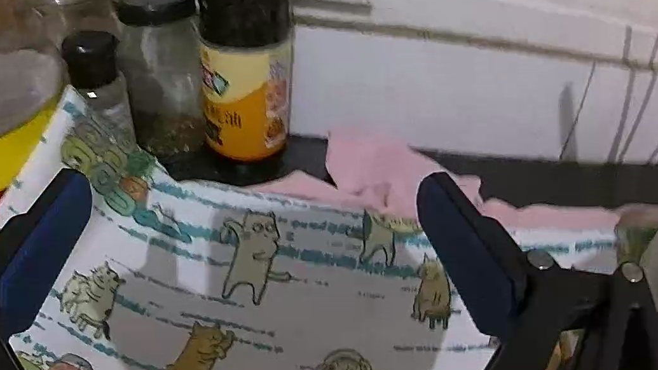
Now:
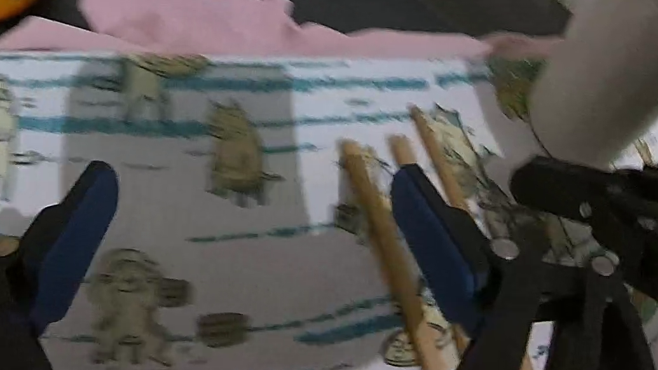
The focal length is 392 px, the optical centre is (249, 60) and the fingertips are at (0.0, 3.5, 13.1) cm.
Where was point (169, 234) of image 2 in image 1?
[380, 342]
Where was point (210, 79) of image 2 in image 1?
[425, 239]
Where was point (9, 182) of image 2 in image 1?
[262, 291]
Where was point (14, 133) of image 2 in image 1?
[274, 256]
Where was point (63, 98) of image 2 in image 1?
[318, 237]
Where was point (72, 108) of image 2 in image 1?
[324, 246]
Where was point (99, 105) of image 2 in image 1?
[345, 247]
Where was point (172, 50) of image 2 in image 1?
[400, 214]
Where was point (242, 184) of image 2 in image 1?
[434, 313]
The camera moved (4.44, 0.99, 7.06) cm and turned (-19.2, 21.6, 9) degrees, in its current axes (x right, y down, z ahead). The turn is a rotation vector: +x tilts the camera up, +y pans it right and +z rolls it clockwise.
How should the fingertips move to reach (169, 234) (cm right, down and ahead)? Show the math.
In image 1: (380, 342)
Lens distortion: too large to triangulate
Depth by eye: about 13.3 cm
Right of the camera: about -3.0 cm
Down from the camera: about 6.4 cm
From the fingertips = (right, down, depth) - fingertips = (-3.0, 6.4, 13.3) - (0.0, 3.5, 13.1) = (-3.0, 2.9, 0.2) cm
Between the fingers? no
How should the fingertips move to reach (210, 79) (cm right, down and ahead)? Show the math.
In image 1: (425, 239)
Lens distortion: too large to triangulate
Depth by eye: about 17.0 cm
Right of the camera = (x - centre x) * depth / focal length = (210 - 249) * 17.0 / 392 = -1.7 cm
Down from the camera = (y - centre y) * depth / focal length = (79 - 60) * 17.0 / 392 = 0.8 cm
From the fingertips = (right, down, depth) - fingertips = (-1.7, 0.8, 17.0) - (0.0, 3.5, 13.1) = (-1.7, -2.7, 3.9) cm
Between the fingers? no
